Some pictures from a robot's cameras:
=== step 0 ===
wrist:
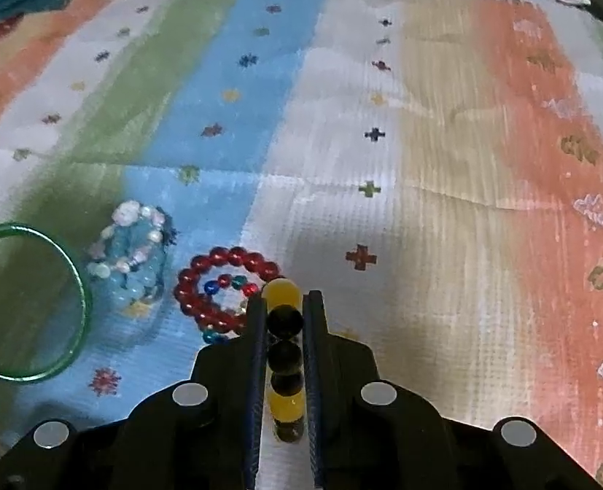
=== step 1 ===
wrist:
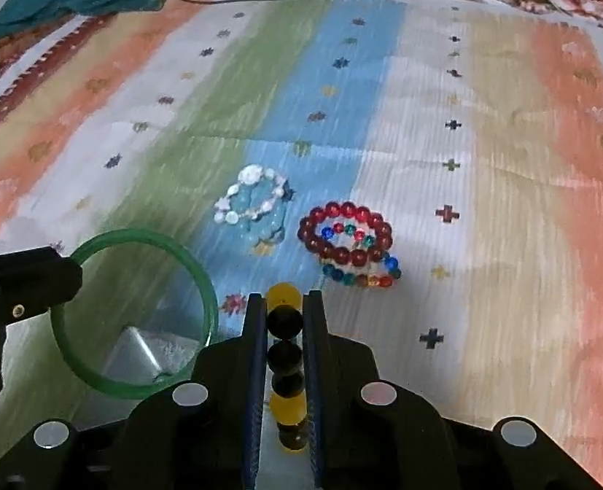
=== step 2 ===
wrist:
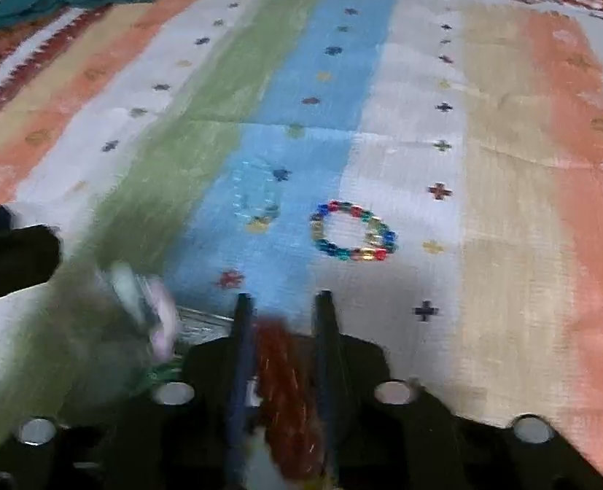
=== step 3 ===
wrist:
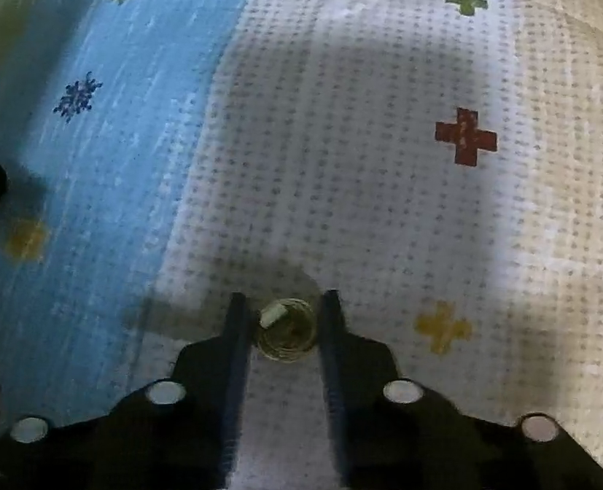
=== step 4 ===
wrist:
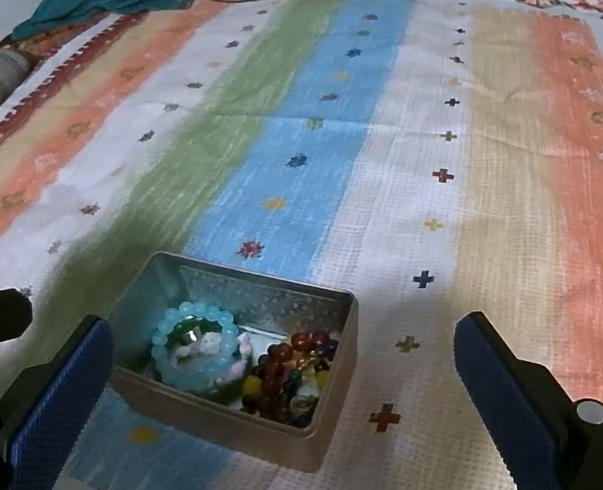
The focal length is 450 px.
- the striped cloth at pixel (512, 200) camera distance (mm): 366
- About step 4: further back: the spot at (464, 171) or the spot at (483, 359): spot at (464, 171)
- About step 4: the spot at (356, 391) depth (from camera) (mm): 280
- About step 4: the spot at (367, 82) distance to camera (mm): 518
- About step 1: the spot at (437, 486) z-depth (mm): 60
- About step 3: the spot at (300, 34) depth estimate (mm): 147
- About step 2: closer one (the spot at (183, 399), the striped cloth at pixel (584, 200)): spot at (183, 399)
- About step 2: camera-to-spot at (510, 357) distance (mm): 272
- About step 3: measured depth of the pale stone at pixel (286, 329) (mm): 121
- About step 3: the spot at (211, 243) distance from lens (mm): 131
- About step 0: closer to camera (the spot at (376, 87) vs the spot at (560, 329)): spot at (560, 329)
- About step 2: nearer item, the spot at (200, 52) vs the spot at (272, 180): spot at (272, 180)
